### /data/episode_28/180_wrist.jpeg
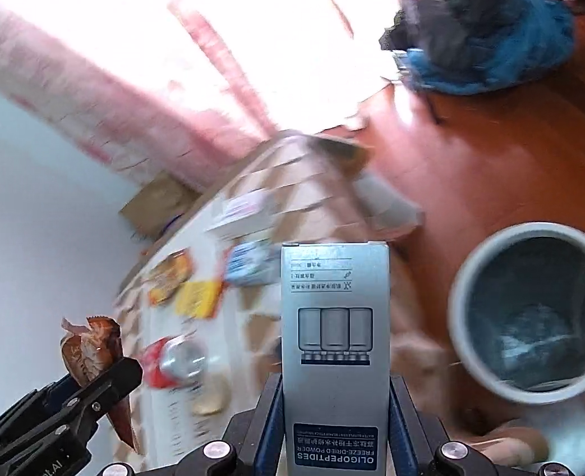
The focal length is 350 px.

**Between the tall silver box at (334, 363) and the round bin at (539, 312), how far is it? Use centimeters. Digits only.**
62.4

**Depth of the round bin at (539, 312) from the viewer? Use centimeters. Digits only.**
52.0

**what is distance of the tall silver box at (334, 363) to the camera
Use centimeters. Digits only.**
9.6

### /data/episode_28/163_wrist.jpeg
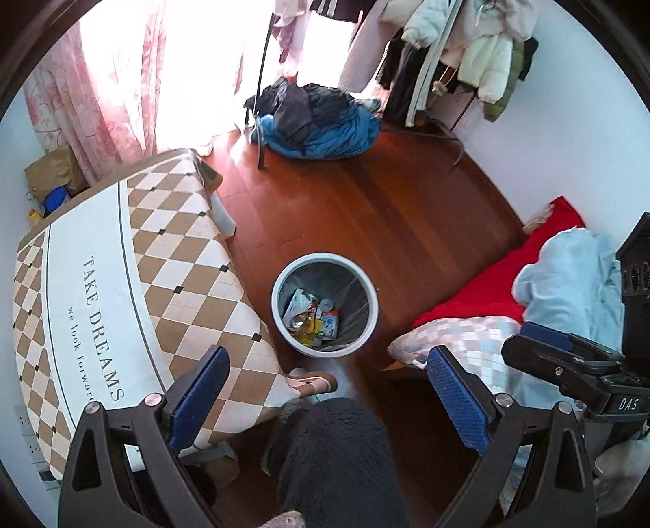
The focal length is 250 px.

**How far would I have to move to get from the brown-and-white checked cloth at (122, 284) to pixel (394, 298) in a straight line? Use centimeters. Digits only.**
86.9

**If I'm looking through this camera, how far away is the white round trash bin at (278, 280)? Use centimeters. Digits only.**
56.6

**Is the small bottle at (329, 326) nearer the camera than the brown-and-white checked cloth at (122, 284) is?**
no

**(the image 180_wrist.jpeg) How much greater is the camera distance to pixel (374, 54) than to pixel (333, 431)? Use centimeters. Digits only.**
104.1

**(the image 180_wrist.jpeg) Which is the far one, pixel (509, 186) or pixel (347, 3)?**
pixel (347, 3)

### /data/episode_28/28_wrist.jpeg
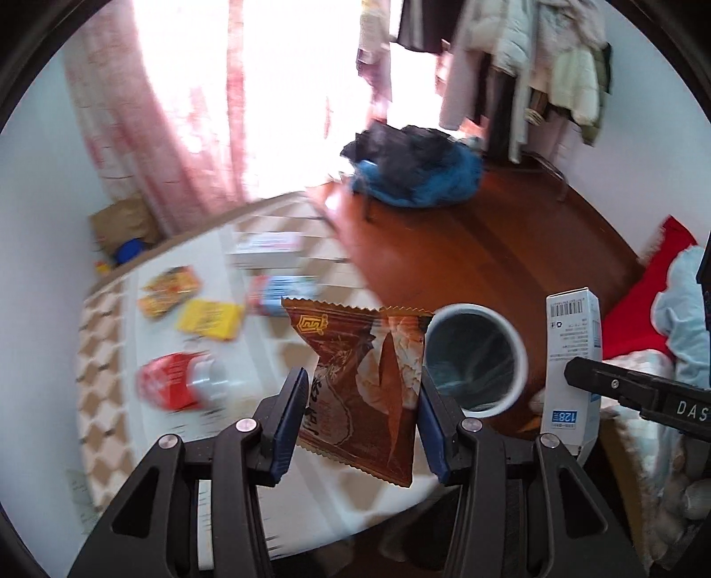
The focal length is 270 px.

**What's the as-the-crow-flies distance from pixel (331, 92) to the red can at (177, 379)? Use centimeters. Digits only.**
112.7

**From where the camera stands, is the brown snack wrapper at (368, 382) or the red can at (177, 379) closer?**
brown snack wrapper

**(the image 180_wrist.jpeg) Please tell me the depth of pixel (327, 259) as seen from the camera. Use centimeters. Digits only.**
10.2

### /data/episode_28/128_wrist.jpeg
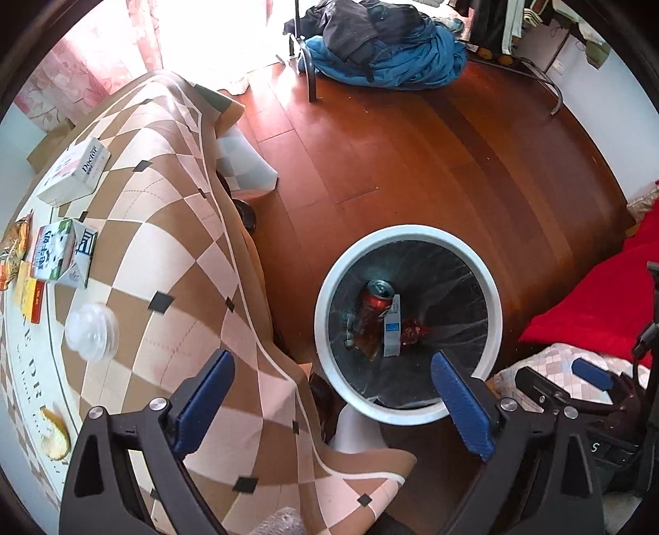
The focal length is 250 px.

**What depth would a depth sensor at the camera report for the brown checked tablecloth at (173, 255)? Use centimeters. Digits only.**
14.4

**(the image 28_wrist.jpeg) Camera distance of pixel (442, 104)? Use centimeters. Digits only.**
83.7

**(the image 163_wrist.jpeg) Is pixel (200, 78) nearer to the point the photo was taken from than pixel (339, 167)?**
yes

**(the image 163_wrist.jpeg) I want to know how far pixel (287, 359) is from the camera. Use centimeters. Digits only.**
75.7

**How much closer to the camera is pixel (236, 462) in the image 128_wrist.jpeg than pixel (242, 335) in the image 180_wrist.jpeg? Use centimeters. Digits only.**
31.3

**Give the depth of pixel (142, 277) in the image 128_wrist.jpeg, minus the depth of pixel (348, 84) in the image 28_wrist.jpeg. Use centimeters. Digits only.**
-73.8

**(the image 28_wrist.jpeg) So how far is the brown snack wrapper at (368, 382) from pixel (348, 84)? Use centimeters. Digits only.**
120.4

